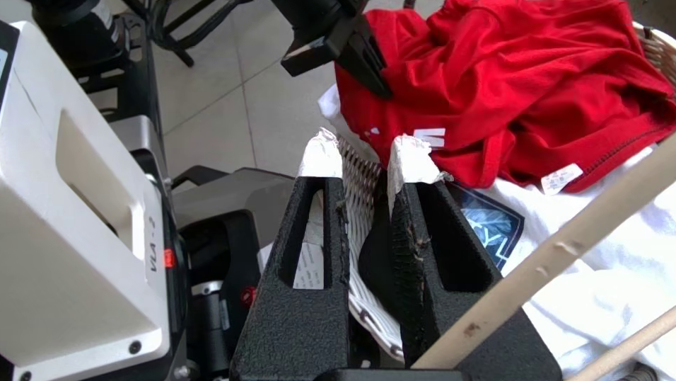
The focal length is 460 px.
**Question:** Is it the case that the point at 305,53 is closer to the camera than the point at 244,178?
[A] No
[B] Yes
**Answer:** [B] Yes

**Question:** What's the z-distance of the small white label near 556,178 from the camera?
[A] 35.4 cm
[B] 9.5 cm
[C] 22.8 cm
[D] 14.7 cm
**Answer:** [A] 35.4 cm

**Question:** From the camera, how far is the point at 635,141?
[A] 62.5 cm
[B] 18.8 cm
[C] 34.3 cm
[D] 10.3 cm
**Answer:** [C] 34.3 cm

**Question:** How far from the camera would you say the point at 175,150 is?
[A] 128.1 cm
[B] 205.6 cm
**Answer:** [A] 128.1 cm

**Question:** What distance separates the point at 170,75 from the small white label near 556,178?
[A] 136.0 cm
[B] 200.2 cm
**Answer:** [A] 136.0 cm

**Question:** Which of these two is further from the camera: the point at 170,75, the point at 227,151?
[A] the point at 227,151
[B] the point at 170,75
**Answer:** [B] the point at 170,75

